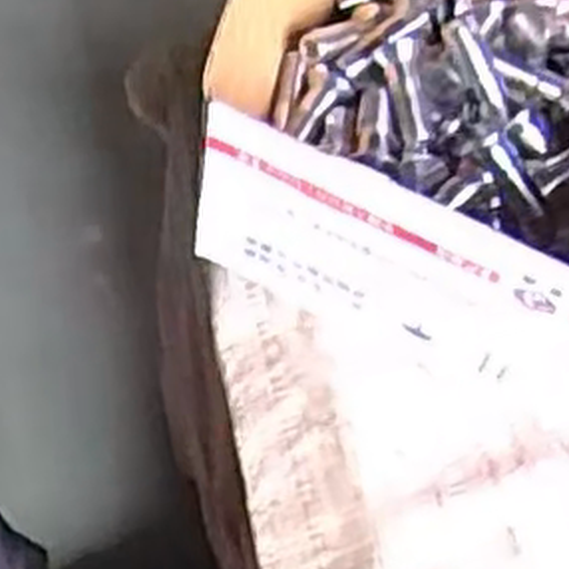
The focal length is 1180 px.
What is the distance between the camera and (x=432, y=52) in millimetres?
419

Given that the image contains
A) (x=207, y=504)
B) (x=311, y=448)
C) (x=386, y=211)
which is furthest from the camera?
(x=207, y=504)

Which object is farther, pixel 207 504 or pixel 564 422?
pixel 207 504

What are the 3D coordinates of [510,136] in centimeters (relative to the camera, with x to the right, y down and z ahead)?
(7.5, -5.0, 40.2)

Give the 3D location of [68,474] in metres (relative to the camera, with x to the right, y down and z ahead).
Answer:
(-0.134, 0.118, 0.738)

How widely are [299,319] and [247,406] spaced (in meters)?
0.034

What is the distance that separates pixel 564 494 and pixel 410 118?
0.422ft

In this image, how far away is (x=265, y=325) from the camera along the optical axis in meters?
0.409

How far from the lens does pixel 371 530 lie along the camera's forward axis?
1.207 ft

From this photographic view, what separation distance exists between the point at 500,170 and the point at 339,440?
0.337 ft

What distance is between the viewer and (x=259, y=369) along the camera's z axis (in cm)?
40.4

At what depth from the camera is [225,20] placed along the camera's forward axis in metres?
0.366

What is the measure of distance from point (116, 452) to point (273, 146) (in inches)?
16.77

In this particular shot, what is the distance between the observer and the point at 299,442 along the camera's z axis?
0.388 meters

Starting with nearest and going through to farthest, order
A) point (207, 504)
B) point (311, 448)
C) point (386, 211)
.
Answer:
point (386, 211) < point (311, 448) < point (207, 504)

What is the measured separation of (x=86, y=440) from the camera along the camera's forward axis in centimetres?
74.8

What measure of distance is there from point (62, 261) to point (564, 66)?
18.11 inches

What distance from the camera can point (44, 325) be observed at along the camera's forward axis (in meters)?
0.800

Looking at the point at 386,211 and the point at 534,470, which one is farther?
the point at 534,470

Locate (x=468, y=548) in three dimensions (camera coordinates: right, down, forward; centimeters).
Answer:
(5.4, 7.8, 37.1)

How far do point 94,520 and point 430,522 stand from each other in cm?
37.4

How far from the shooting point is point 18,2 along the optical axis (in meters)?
0.960
